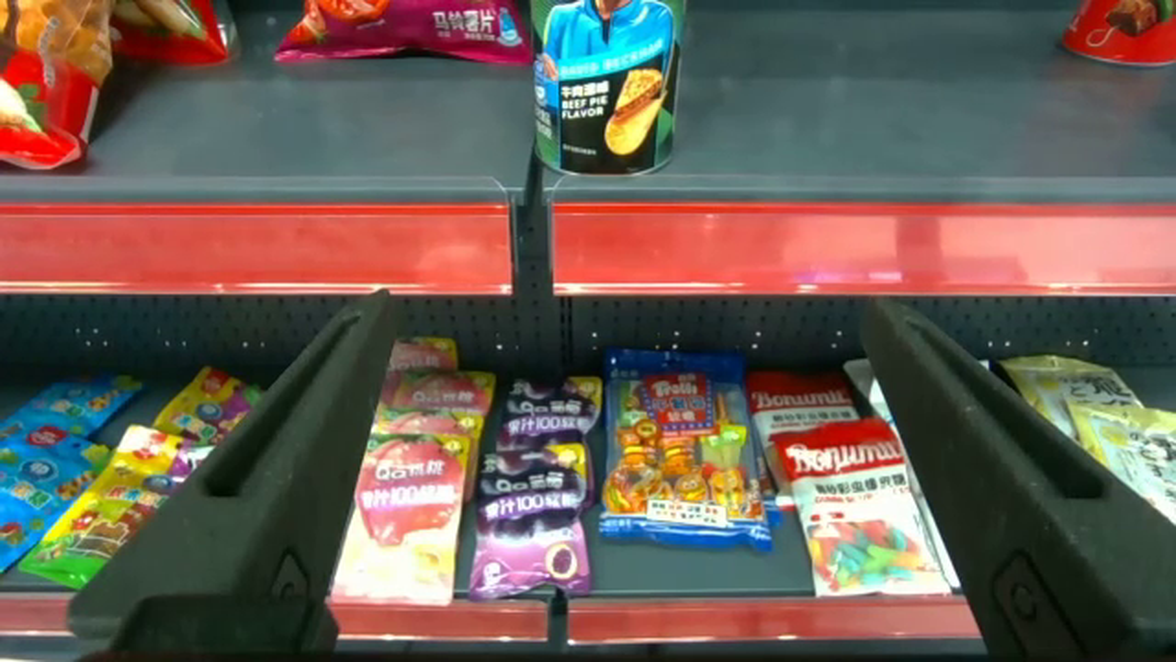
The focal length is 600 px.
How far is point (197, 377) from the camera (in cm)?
69.9
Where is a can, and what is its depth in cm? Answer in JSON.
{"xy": [607, 43], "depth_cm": 23.0}
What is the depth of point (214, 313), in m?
0.671
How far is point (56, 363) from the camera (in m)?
0.714
